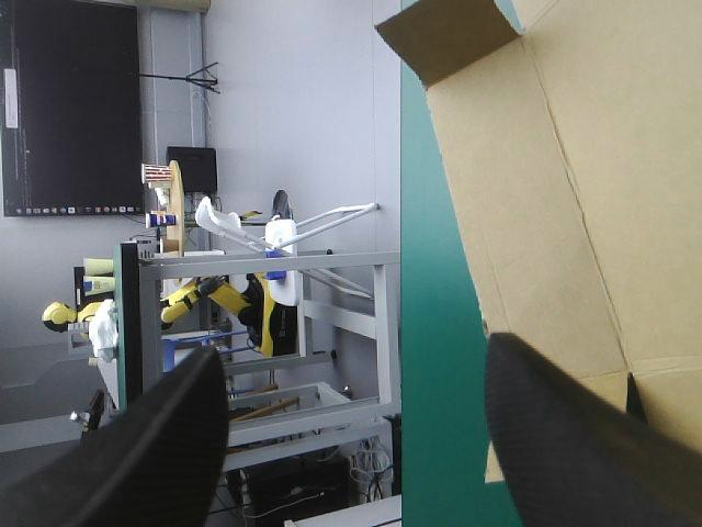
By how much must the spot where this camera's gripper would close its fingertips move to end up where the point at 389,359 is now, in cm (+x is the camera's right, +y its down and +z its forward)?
(14.3, 38.2, 170.2)

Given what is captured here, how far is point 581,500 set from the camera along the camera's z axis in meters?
0.075

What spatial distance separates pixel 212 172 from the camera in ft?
20.420

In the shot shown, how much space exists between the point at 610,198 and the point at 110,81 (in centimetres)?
644.8

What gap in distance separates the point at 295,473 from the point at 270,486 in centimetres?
11.1

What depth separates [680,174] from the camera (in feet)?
1.100

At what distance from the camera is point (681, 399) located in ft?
1.117

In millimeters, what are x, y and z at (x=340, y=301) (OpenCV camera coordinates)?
(-31, 310, 2583)

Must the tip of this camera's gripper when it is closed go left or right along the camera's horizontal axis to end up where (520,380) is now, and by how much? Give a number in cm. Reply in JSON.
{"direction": "right", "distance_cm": 2.9}

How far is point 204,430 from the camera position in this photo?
10.4 centimetres

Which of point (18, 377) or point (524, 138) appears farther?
point (18, 377)

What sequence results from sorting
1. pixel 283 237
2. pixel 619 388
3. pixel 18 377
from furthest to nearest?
1. pixel 18 377
2. pixel 283 237
3. pixel 619 388

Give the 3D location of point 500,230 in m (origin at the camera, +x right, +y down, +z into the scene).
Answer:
(0.135, -0.006, 0.476)

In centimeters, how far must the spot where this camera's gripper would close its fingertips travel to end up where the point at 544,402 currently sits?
4.4

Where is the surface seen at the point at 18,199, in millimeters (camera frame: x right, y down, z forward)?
(-3306, -374, 5516)

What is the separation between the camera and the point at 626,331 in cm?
37.5

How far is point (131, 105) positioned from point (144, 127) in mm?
266

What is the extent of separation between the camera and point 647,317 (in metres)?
0.360

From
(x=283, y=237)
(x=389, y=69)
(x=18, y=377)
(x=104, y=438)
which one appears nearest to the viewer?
(x=104, y=438)

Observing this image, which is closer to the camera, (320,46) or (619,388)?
(619,388)

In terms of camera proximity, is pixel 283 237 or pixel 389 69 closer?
pixel 389 69

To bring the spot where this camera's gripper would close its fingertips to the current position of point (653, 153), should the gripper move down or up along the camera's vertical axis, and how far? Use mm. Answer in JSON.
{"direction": "up", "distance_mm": 85}

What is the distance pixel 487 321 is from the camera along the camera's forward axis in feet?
1.561

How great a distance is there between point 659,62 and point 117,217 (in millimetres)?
6142

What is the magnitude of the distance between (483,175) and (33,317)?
6.006m

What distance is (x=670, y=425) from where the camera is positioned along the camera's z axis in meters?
0.348

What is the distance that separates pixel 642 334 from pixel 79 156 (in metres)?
6.264
